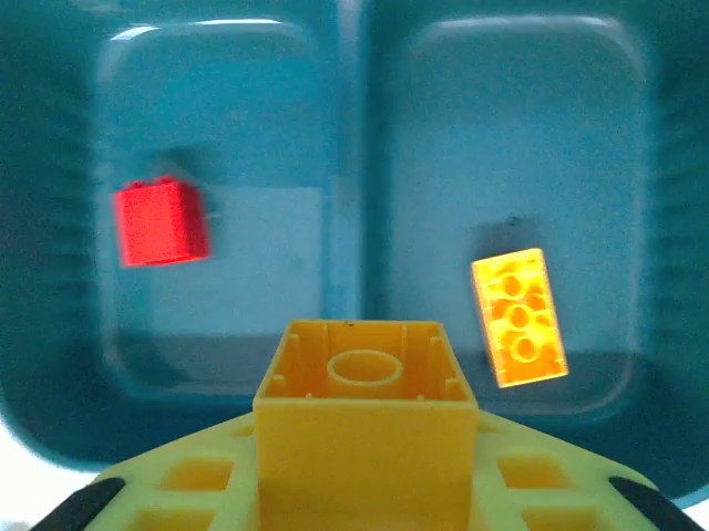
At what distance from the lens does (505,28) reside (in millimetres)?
230

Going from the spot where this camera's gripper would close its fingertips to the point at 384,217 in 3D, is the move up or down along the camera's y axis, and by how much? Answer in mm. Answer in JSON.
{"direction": "up", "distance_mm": 63}

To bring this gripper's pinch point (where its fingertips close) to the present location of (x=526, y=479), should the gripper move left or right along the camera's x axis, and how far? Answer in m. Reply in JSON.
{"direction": "right", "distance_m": 0.025}

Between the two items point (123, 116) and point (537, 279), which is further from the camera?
point (123, 116)

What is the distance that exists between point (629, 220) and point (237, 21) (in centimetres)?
24.0

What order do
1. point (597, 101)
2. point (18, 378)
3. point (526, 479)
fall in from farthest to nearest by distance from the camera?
point (597, 101)
point (18, 378)
point (526, 479)

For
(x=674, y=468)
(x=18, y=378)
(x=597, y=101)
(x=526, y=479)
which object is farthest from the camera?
(x=597, y=101)

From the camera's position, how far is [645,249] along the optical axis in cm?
22.5

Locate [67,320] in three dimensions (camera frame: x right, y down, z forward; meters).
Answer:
(-0.157, 0.027, 0.233)

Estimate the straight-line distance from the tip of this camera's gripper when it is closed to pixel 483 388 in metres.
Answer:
0.161

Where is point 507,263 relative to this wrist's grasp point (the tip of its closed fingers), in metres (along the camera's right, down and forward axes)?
(0.073, -0.038, 0.119)

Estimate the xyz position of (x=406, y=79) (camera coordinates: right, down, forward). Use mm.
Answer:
(27, -104, 235)

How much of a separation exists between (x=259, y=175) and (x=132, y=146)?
0.254 feet

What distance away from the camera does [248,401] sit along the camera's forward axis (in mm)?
244

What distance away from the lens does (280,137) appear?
24.2cm

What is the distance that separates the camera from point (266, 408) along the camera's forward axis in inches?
2.29

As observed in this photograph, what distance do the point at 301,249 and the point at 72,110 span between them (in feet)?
0.494

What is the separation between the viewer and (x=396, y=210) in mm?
237

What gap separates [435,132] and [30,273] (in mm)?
220

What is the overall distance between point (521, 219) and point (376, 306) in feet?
0.300

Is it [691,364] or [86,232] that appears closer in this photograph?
[691,364]

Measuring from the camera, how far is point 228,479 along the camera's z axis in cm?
6.8

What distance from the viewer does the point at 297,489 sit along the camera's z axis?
61 millimetres

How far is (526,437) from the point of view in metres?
0.074

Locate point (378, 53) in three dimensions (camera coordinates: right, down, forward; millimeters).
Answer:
(12, -113, 225)

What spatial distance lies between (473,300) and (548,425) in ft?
0.252

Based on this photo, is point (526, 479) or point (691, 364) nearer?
point (526, 479)
